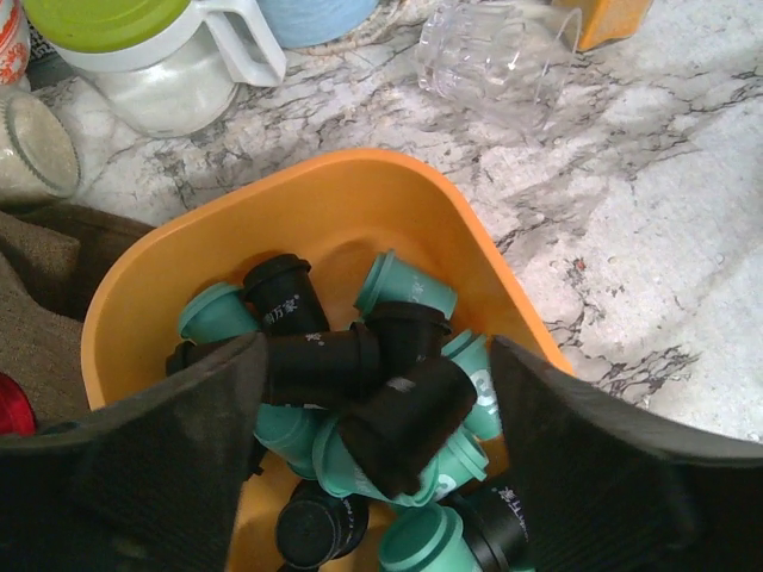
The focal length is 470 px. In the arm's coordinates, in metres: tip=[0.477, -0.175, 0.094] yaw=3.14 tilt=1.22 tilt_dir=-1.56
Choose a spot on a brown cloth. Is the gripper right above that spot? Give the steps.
Brown cloth: at (60, 250)
Where the gripper would land: (366, 356)
Gap right in the picture ~ -0.140 m
Gap up in the picture ~ 0.053 m
Picture right, in the arm's axes = (cos(yaw), sin(yaw)) = (cos(3.14), sin(3.14)) = (-1.000, 0.002)
Picture up, in the arm's axes = (-sin(yaw), cos(yaw)) = (-0.002, -1.000)
Move = gap right * picture right + gap up * picture up = -0.140 * (-1.000, 0.002) + 0.053 * (-0.002, -1.000) = (0.140, -0.053) m
New position = tip + move = (0.477, -0.175) + (0.140, -0.053) = (0.617, -0.228) m
Distance to move = sqrt(0.140**2 + (-0.053)**2) = 0.150 m
Lined up (within 0.02 m)? 0.150 >= 0.02, so no
